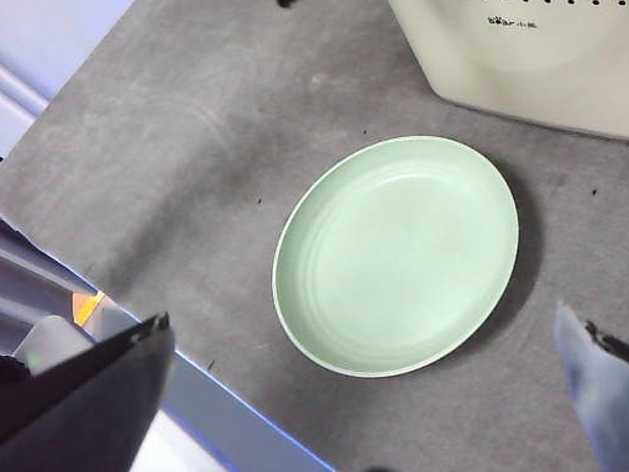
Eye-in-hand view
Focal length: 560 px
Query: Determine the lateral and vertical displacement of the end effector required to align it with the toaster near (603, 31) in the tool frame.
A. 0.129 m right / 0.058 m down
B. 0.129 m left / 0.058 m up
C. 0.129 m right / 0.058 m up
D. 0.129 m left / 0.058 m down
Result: C. 0.129 m right / 0.058 m up
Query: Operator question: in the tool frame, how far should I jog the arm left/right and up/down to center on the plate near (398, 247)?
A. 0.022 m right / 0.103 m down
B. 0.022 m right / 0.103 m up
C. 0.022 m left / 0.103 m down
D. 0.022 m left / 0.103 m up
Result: A. 0.022 m right / 0.103 m down
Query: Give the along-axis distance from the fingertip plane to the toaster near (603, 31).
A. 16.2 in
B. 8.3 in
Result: B. 8.3 in
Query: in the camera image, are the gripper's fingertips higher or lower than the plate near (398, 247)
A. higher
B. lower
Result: B. lower
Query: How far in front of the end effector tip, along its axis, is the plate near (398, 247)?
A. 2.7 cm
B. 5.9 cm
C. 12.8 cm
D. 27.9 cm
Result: D. 27.9 cm
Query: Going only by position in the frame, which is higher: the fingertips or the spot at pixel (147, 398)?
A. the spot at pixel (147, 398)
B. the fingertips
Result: B. the fingertips
